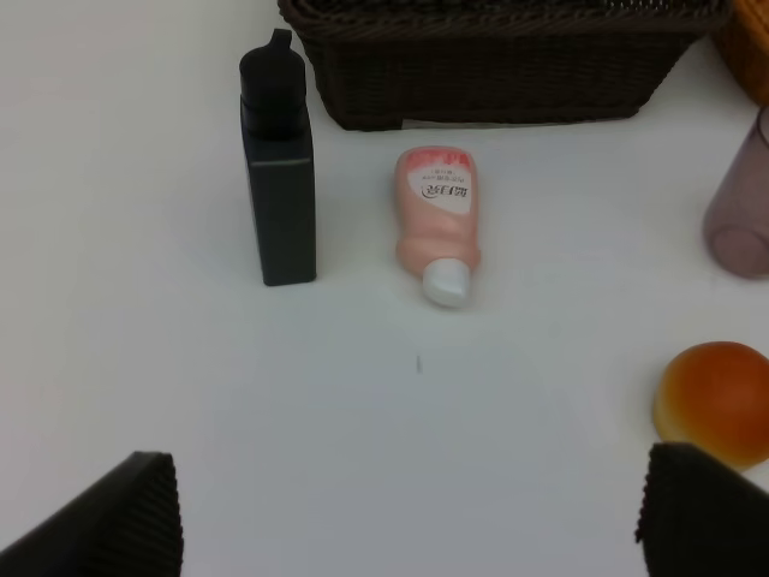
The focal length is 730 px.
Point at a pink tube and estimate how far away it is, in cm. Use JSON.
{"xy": [440, 222], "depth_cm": 44.5}
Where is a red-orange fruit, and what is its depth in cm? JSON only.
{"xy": [714, 384], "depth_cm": 36.6}
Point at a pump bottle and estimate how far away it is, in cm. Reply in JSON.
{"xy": [278, 179], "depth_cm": 37.4}
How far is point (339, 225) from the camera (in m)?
0.478
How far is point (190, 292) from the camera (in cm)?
44.0
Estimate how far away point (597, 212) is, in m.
0.501
